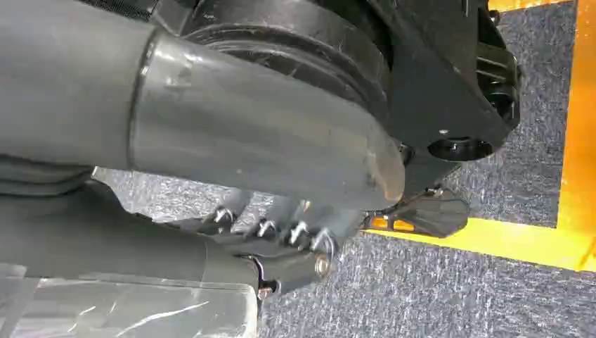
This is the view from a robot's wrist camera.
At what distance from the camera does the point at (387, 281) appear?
24.7 inches
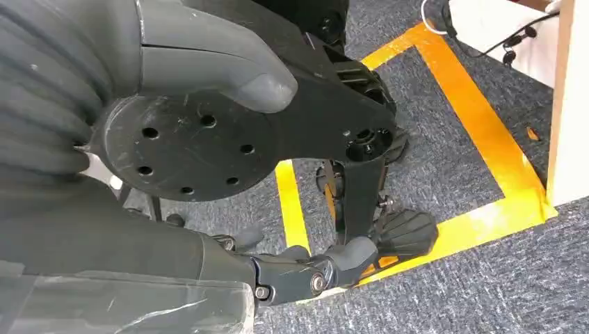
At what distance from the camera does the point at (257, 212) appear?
35.1 inches
